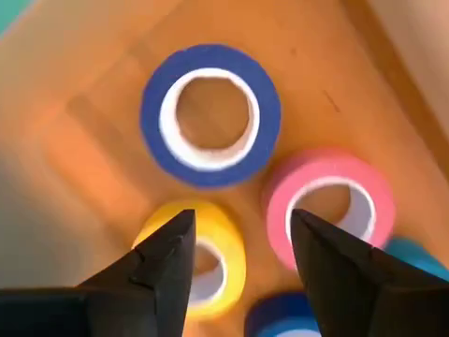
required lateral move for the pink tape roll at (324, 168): right
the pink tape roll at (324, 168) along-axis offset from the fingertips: 0.03 m
